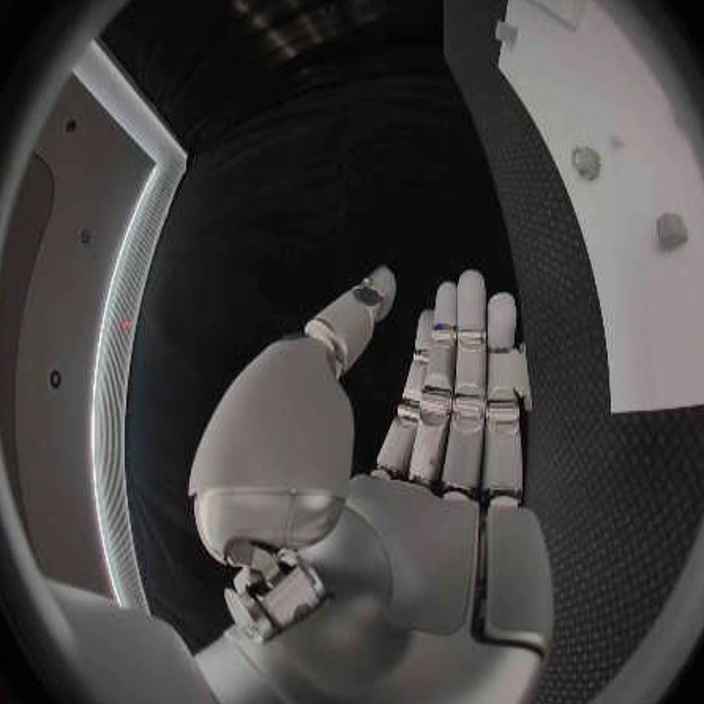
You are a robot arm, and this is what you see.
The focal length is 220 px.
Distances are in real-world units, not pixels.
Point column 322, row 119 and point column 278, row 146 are 256 mm apart.
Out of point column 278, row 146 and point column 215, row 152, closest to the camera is point column 278, row 146.
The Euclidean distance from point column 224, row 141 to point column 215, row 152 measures 89 mm.
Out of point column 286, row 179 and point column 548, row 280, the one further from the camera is point column 286, row 179.
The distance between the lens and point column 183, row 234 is 985 mm.
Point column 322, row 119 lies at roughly 868 mm from the camera.
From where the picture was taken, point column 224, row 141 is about 1081 mm away.
